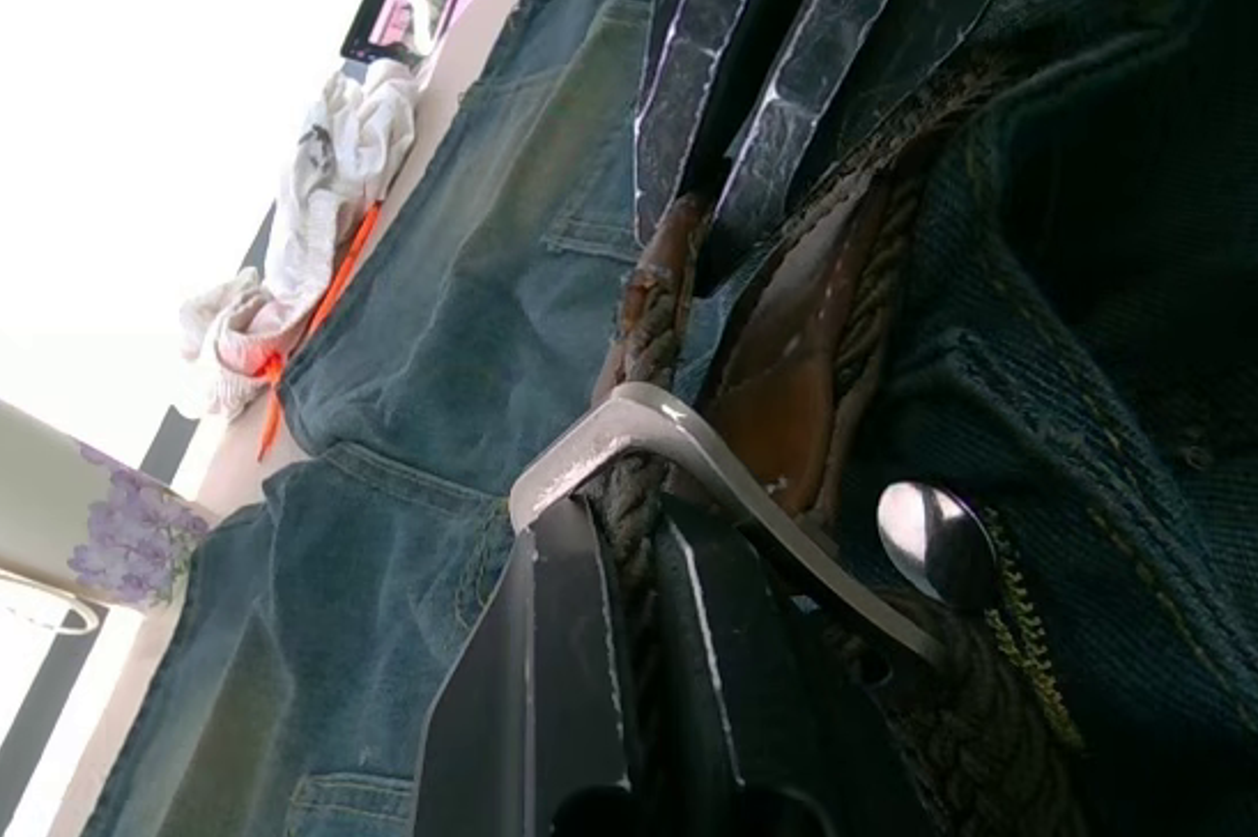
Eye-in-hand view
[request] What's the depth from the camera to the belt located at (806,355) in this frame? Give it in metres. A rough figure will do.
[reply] 0.10 metres
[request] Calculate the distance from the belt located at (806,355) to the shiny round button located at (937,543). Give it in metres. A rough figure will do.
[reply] 0.03 metres
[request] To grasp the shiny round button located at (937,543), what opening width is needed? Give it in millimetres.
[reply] 11 millimetres
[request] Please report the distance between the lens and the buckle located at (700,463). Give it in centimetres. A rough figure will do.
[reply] 9 centimetres
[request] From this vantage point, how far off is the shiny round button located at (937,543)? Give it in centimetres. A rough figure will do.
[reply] 10 centimetres
